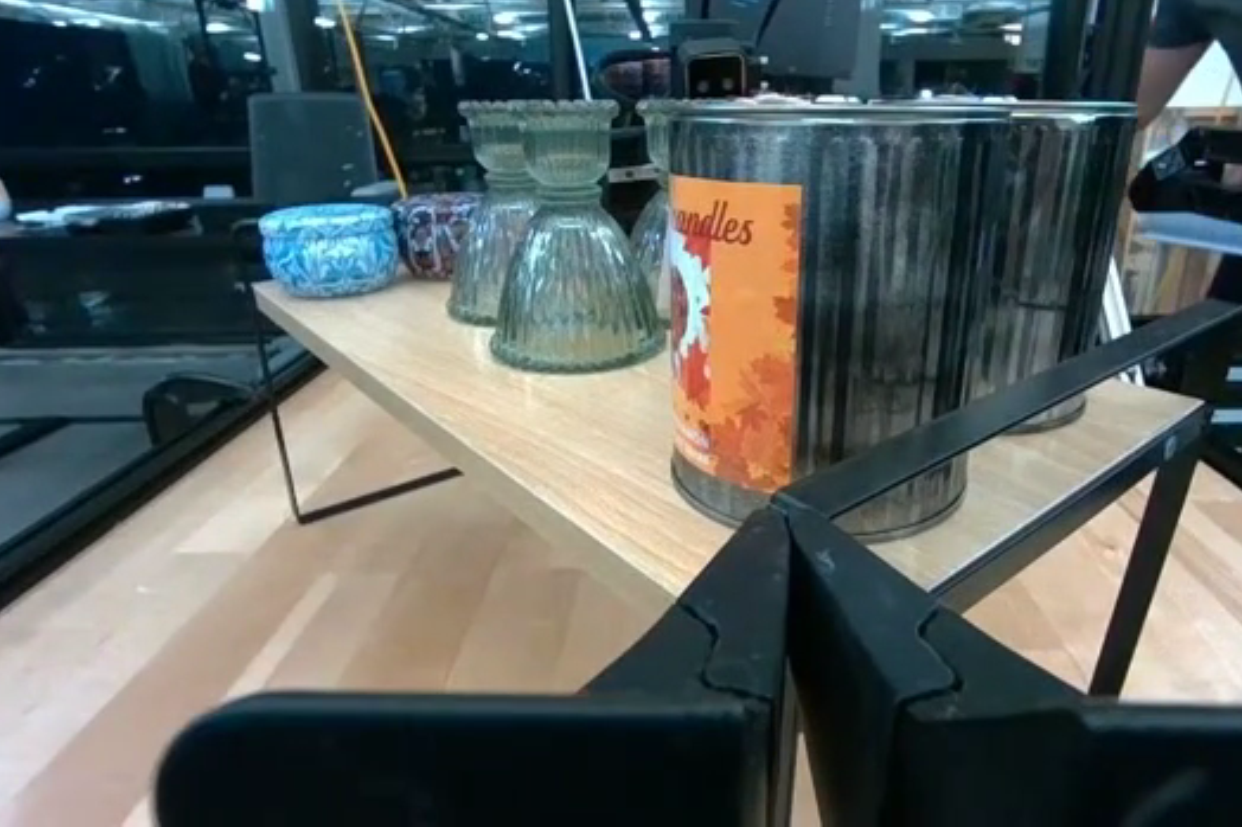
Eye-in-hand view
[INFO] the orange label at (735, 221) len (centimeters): 6.3
